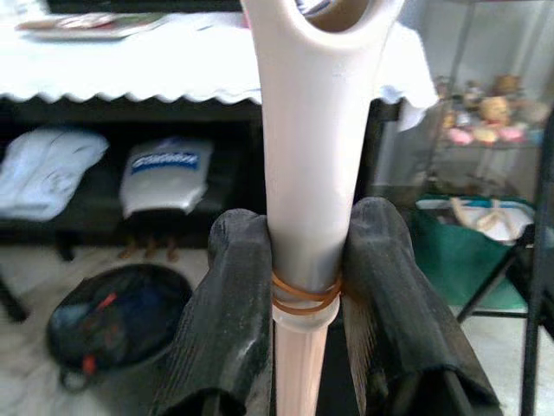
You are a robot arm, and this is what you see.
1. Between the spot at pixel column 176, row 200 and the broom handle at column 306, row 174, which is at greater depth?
spot at pixel column 176, row 200
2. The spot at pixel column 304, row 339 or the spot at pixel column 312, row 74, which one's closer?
spot at pixel column 312, row 74
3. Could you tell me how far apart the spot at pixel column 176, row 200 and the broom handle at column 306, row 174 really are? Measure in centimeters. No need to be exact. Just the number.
66
